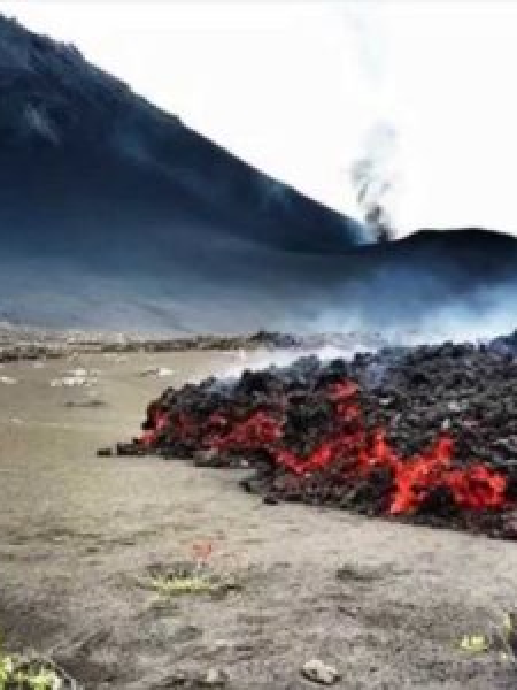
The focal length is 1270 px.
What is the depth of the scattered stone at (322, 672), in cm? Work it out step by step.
Edges: (302, 664), (338, 680)
True size ≈ 23.3 cm
Apparent size = √((338 - 302)² + (680 - 664)²) = 39 px
Distance from the camera = focal length × true size / apparent size = 1270 × 23.3 / 39 = 758.7 cm
